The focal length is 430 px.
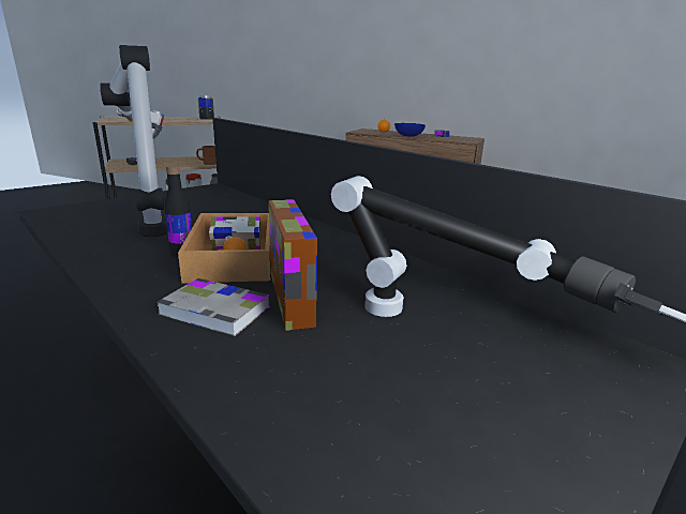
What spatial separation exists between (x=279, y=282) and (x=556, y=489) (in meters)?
0.572

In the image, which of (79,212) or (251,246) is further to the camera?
(79,212)

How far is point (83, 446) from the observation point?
1.415m

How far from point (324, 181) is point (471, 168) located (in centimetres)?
52.7

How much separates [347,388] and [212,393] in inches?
8.06

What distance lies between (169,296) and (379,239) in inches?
17.18

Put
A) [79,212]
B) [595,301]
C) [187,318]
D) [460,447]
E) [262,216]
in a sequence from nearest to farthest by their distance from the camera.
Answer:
[460,447], [595,301], [187,318], [262,216], [79,212]

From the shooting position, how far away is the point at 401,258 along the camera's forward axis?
874 mm

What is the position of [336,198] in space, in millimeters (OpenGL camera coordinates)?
(-14, 114, -846)

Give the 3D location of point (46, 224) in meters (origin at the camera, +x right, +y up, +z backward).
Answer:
(-0.908, 0.100, -1.329)

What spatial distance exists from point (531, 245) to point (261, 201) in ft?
3.567

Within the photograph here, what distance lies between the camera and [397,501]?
49.6 cm

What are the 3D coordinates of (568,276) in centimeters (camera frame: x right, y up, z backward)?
(38.4, -3.4, -73.9)

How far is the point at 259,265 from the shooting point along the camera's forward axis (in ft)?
3.276

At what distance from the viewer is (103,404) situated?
62.79 inches

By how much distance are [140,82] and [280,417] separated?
103.9 centimetres

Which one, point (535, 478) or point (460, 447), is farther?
point (460, 447)

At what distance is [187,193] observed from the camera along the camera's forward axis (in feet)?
5.659

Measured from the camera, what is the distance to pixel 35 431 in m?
1.467

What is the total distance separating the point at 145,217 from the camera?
1.255 metres

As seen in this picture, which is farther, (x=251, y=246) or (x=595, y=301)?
(x=251, y=246)

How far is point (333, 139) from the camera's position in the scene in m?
1.306

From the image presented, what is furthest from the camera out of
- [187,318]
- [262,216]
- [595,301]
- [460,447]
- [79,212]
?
[79,212]
